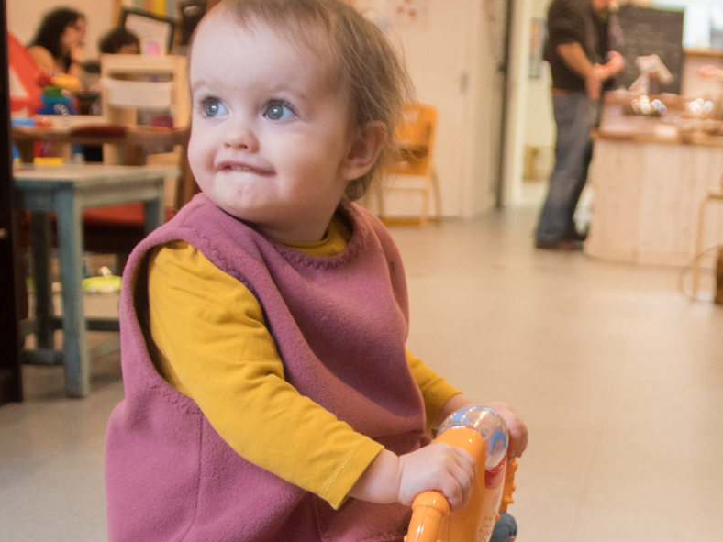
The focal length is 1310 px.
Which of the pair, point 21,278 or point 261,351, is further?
point 21,278

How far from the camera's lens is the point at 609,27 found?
7.49 metres

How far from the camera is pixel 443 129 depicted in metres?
9.21

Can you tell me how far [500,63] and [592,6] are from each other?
11.0 ft

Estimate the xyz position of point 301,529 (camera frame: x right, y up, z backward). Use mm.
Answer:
(-42, -182, -924)

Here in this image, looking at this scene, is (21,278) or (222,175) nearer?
(222,175)

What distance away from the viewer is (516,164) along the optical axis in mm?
11836

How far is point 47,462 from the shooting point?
9.06 ft

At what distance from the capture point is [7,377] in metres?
3.33

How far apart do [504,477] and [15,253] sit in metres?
2.53

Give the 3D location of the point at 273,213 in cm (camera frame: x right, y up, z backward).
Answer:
(-6, 4, -95)

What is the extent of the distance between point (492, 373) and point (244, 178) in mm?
2839

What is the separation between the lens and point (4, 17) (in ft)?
11.0

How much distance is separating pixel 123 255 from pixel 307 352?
3.34m

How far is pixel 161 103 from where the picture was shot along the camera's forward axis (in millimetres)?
4880

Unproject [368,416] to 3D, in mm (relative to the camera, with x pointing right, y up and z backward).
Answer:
(5, -107, -966)

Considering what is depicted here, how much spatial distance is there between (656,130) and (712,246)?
685mm

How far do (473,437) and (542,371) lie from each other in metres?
2.91

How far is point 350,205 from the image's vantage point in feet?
3.49

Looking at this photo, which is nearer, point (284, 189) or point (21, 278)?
point (284, 189)

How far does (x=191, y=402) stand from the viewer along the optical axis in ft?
3.05
